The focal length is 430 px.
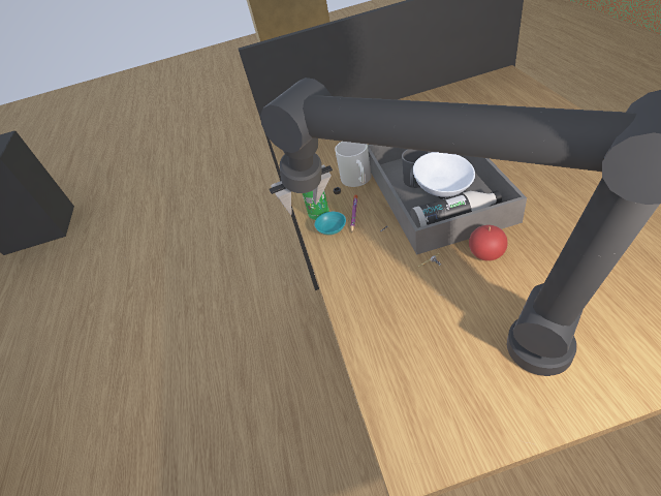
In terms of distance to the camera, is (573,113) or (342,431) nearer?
(573,113)

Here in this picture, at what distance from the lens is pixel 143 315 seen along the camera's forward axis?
2154 mm

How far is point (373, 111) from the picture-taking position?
59.2 cm

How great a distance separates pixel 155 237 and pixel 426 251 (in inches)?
80.01

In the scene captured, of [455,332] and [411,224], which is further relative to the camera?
[411,224]

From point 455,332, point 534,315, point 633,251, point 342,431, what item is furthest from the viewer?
point 342,431

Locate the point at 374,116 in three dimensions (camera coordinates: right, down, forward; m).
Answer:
(0.060, -0.180, 0.590)

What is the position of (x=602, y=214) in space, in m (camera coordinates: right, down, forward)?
(0.319, -0.039, 0.505)

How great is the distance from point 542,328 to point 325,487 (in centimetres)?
110.1

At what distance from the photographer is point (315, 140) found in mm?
726

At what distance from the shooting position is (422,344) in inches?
32.67

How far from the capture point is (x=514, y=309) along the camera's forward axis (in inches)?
33.39

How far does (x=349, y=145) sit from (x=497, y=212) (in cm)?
45.6

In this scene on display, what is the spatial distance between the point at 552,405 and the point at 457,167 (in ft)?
1.93

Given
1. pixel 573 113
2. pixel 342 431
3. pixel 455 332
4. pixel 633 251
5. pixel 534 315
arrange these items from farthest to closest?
pixel 342 431 → pixel 633 251 → pixel 455 332 → pixel 534 315 → pixel 573 113

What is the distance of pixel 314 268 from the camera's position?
1020mm

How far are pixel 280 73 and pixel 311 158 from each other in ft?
2.31

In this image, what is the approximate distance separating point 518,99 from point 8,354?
2.52 meters

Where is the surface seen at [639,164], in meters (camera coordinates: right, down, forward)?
(0.307, -0.083, 0.428)

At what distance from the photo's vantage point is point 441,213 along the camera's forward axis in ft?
3.24

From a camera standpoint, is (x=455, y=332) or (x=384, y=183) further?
(x=384, y=183)

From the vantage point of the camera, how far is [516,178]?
111.6 cm

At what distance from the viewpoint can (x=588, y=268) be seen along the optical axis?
22.15 inches
